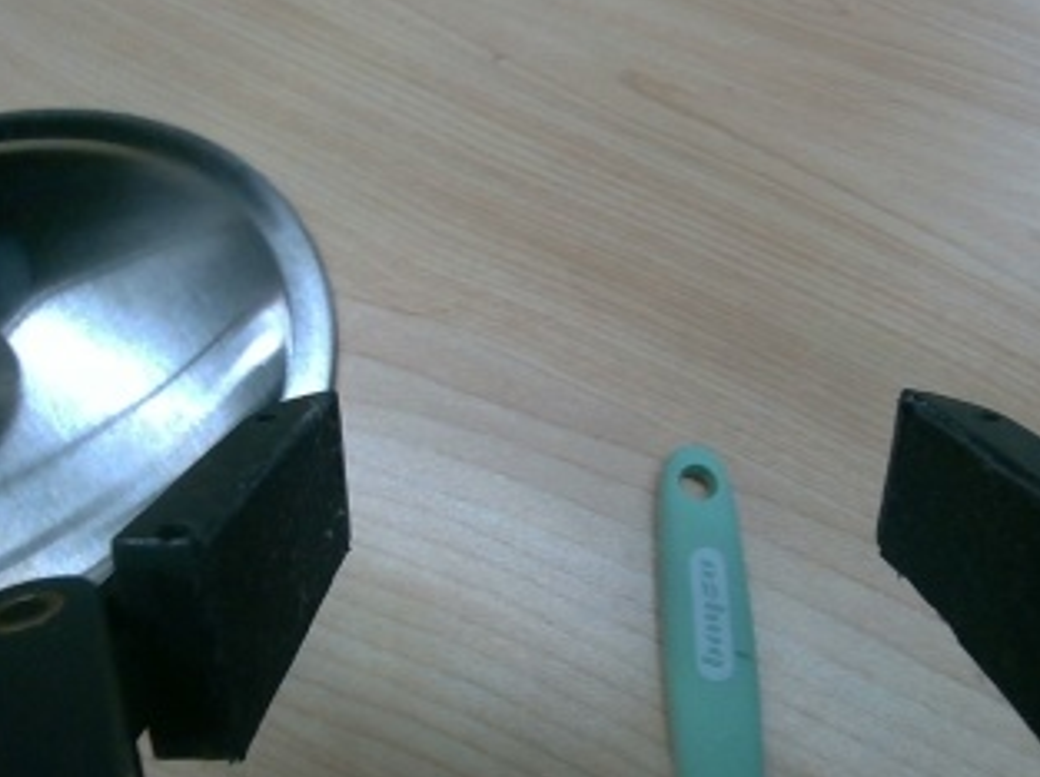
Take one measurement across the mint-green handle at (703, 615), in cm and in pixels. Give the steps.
Actual size ≈ 1.7 cm
Edges: (663, 619), (749, 611)
Apparent size = √((749 - 663)² + (619 - 611)²) = 86 px
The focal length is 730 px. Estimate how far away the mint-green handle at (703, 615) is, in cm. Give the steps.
Distance from the camera = focal length · actual size / apparent size = 730 · 1.7 / 86 = 14.4 cm
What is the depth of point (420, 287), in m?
0.172
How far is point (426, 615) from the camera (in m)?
0.143
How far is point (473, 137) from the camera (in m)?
0.190
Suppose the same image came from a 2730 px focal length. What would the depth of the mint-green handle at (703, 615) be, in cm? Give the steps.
Distance from the camera = focal length · actual size / apparent size = 2730 · 1.7 / 86 = 54.0 cm
